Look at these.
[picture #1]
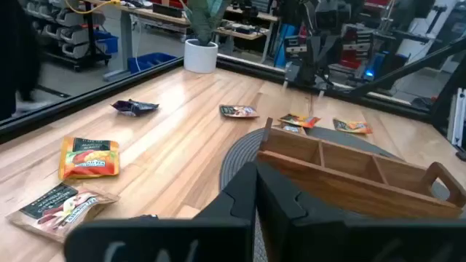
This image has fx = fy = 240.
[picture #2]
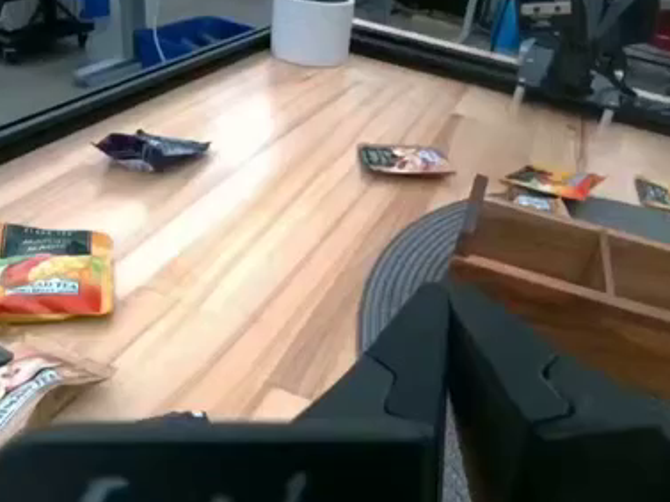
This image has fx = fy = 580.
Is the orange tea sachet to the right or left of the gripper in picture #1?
Left
